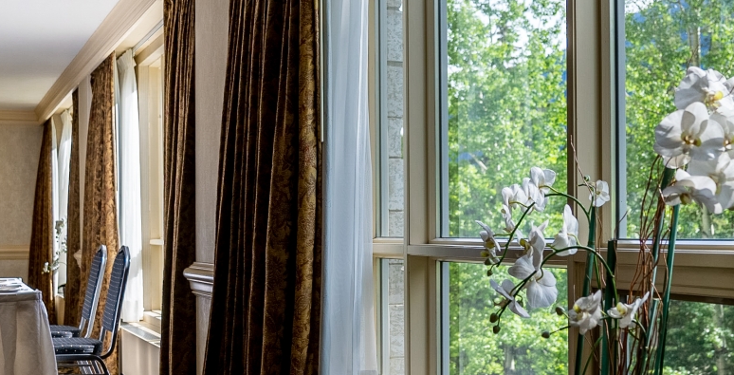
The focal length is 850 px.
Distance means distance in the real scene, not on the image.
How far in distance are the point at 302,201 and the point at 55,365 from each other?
219 cm

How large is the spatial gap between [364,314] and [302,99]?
30.9 inches

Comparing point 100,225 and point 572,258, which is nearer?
point 572,258

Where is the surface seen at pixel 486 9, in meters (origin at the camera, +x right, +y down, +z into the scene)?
(0.38, -0.56, 2.67)

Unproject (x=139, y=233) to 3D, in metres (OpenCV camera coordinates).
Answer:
(-1.79, 0.36, 6.70)

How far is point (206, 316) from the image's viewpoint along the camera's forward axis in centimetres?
418

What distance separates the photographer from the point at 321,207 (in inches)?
117

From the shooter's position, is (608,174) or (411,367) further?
(411,367)

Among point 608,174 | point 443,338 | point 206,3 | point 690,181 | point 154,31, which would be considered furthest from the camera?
point 154,31

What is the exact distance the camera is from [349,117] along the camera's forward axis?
9.80 feet

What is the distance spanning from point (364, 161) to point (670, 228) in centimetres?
159

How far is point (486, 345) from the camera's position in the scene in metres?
2.59

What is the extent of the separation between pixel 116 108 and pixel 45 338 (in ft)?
9.03

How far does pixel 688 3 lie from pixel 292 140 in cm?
153

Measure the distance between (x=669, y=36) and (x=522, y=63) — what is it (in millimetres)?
593

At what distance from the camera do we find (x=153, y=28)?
6.03 m

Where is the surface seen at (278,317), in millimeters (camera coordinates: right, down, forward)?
(-317, 466, 3024)

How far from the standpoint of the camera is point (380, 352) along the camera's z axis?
3.23 meters

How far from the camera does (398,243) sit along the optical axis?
3043mm

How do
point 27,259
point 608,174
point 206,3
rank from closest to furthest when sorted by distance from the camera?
point 608,174 → point 206,3 → point 27,259

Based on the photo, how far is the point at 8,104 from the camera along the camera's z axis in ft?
35.3

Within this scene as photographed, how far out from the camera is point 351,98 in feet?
9.77

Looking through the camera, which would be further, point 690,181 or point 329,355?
point 329,355
